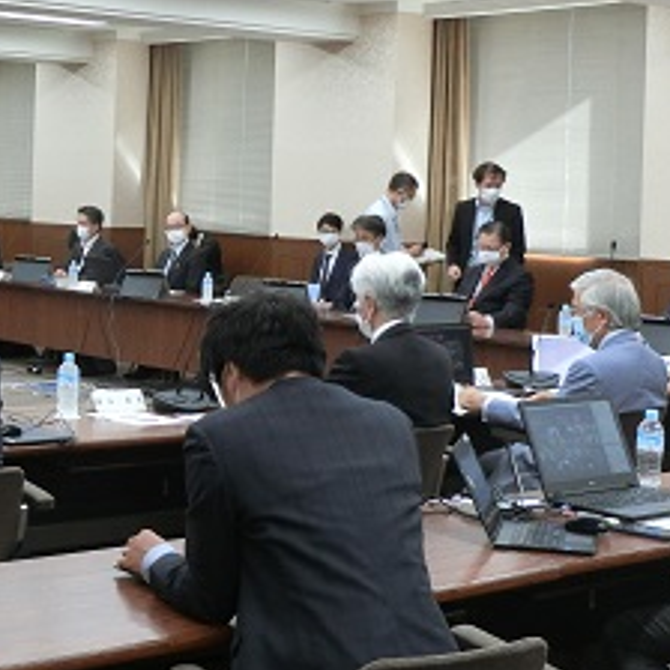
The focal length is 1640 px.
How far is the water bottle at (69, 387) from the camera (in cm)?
512.1
